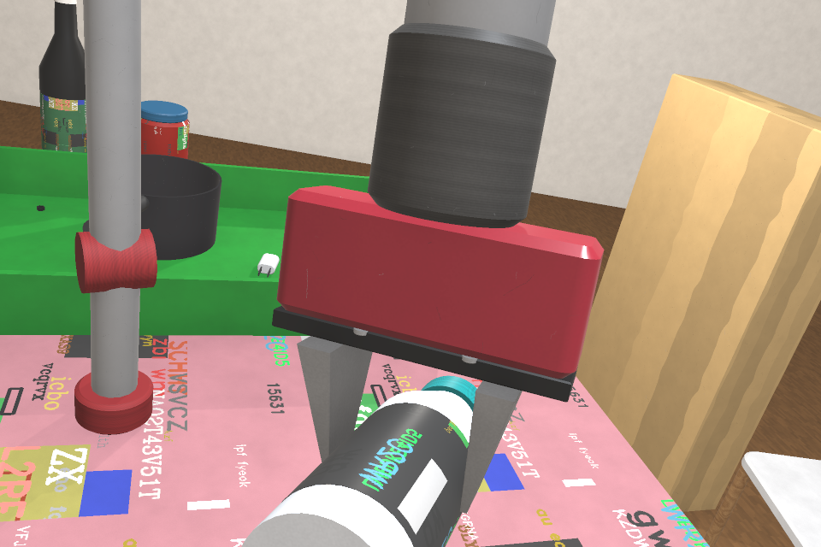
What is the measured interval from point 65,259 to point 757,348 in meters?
1.67

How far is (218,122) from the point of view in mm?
4440

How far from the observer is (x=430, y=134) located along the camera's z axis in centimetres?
18.3

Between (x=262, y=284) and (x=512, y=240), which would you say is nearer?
(x=512, y=240)

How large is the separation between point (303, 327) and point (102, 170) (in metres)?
0.42

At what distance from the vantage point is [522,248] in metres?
0.19

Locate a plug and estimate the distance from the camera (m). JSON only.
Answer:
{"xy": [268, 264], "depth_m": 0.991}

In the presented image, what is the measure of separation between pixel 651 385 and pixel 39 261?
5.827 feet

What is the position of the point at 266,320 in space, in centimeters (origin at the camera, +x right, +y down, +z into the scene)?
(-17.4, 5.7, 85.3)

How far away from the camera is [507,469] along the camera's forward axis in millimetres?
725

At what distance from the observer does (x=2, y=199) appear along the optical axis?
1.05 meters

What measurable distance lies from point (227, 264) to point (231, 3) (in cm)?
359.0

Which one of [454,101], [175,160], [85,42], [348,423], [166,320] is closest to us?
[454,101]

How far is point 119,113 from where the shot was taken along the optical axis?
0.55 meters

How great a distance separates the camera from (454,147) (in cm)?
18.2

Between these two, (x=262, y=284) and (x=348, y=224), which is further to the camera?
(x=262, y=284)

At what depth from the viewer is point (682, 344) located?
2.04 m

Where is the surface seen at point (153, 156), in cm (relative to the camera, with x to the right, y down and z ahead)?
(-38.9, -17.7, 106.8)
